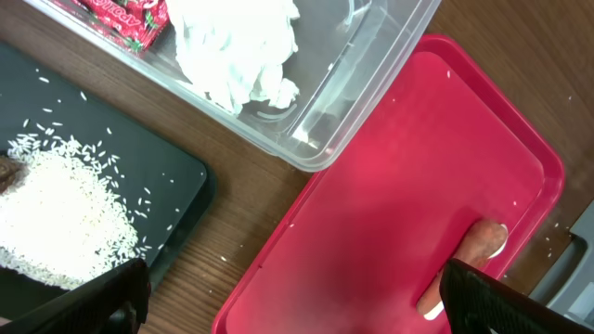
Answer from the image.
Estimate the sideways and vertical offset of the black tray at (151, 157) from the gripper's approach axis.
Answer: Left by 13.1 centimetres, down by 3.8 centimetres.
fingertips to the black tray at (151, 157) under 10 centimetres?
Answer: No.
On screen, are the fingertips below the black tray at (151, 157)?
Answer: Yes.
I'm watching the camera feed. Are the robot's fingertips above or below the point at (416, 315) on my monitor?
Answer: Above.
